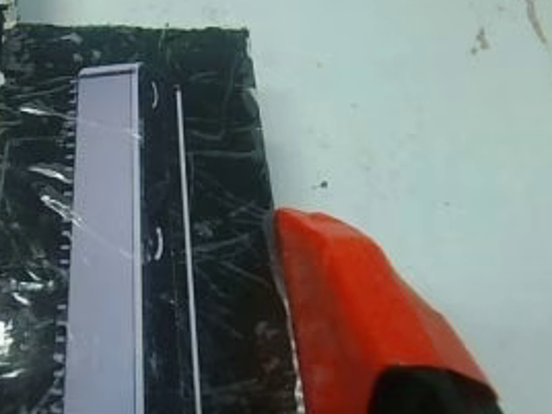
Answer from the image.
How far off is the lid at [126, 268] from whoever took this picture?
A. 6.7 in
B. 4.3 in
B
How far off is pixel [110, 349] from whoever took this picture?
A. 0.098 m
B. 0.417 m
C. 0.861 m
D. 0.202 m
A
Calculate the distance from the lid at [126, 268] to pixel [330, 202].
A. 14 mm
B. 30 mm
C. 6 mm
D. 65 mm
D
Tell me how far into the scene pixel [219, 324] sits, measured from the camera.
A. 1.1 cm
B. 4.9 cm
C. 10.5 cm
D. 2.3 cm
C
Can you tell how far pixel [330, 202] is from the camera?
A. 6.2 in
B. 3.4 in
A
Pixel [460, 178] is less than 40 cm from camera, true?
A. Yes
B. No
A
